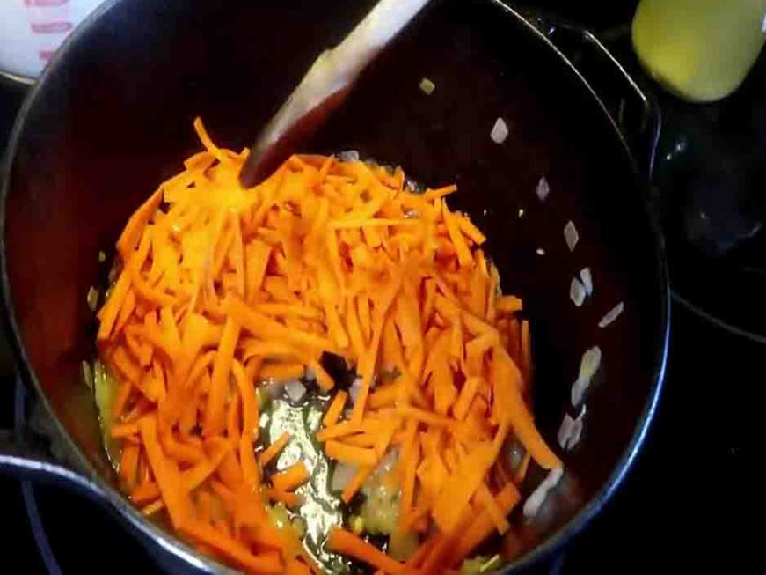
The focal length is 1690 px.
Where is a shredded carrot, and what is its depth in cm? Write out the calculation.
Location: (361, 550)
Opposite edges: (329, 535), (404, 571)
Size in pixels = √((404 − 329)² + (571 − 535)²) = 83 px
Real size ≈ 3.1 cm
Depth = focal length × real size ÷ size in pixels = 1690 × 3.1 ÷ 83 = 63.1 cm
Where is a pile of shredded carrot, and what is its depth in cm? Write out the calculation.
Location: (280, 325)
Opposite edges: (119, 264), (555, 466)
Size in pixels = √((555 − 119)² + (466 − 264)²) = 481 px
Real size ≈ 19.3 cm
Depth = focal length × real size ÷ size in pixels = 1690 × 19.3 ÷ 481 = 67.8 cm
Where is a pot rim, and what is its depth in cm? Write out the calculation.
Location: (114, 494)
Opposite edges: (11, 136), (654, 408)
Size in pixels = √((654 − 11)² + (408 − 136)²) = 698 px
Real size ≈ 23.3 cm
Depth = focal length × real size ÷ size in pixels = 1690 × 23.3 ÷ 698 = 56.4 cm
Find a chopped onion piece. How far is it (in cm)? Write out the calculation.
Location: (585, 374)
Opposite edges: (573, 406), (597, 346)
Size in pixels = √((597 − 573)² + (406 − 346)²) = 65 px
Real size ≈ 2.5 cm
Depth = focal length × real size ÷ size in pixels = 1690 × 2.5 ÷ 65 = 65.0 cm
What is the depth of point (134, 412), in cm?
65.9
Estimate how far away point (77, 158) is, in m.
0.657
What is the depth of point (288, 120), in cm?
66.2
